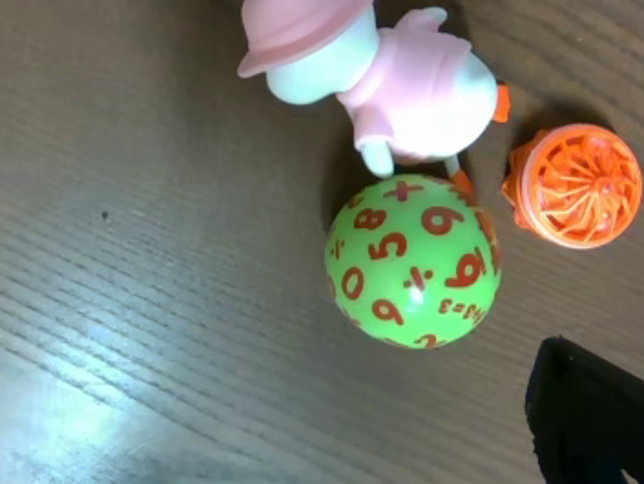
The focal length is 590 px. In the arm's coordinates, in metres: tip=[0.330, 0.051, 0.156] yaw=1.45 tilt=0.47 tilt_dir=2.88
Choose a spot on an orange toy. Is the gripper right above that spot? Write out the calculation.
Orange toy: at (571, 187)
Spot straight below the gripper: (208, 239)
Gap right in the picture ≈ 0.150 m
Gap up in the picture ≈ 0.025 m
Picture right, in the arm's axes = (cos(yaw), sin(yaw)) = (cos(1.45), sin(1.45)) = (0.121, 0.993)
Picture up, in the arm's axes = (-sin(yaw), cos(yaw)) = (-0.993, 0.121)
Move = gap right × picture right + gap up × picture up = 0.150 × (0.121, 0.993) + 0.025 × (-0.993, 0.121) = (-0.007, 0.152) m
New position = tip + move = (0.330, 0.051) + (-0.007, 0.152) = (0.323, 0.203) m
Distance to move = √((-0.007)² + 0.152²) = 0.152 m
Lined up (within 0.02 m)? 0.152 ≥ 0.02, so no
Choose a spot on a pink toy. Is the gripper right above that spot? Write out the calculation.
Pink toy: at (422, 97)
Spot straight below the gripper: (208, 239)
Gap right in the picture ≈ 0.079 m
Gap up in the picture ≈ 0.059 m
Picture right, in the arm's axes = (cos(yaw), sin(yaw)) = (cos(1.45), sin(1.45)) = (0.121, 0.993)
Picture up, in the arm's axes = (-sin(yaw), cos(yaw)) = (-0.993, 0.121)
Move = gap right × picture right + gap up × picture up = 0.079 × (0.121, 0.993) + 0.059 × (-0.993, 0.121) = (-0.049, 0.086) m
New position = tip + move = (0.330, 0.051) + (-0.049, 0.086) = (0.281, 0.137) m
Distance to move = √((-0.049)² + 0.086²) = 0.099 m
Lined up (within 0.02 m)? 0.099 ≥ 0.02, so no
